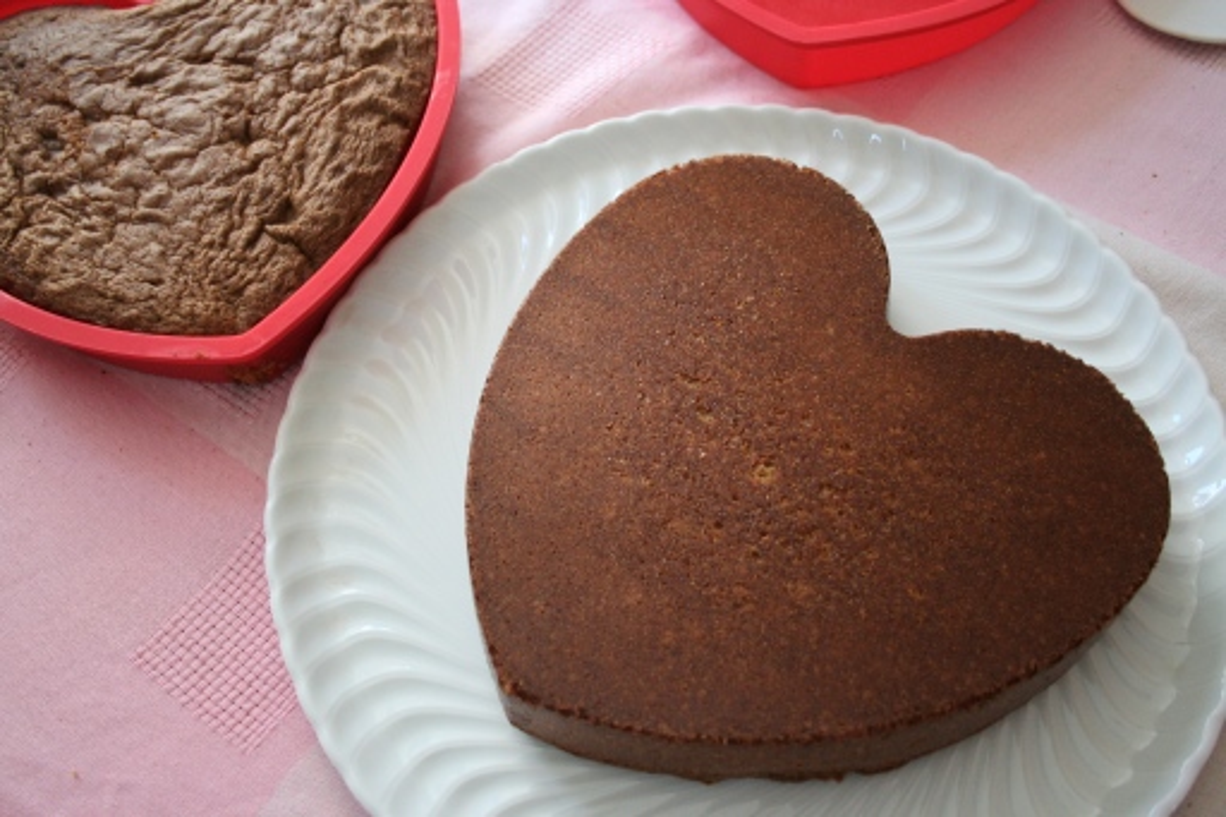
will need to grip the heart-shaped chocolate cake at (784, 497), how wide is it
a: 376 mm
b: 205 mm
b: 205 mm
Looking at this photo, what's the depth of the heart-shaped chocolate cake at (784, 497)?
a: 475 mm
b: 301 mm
a: 475 mm
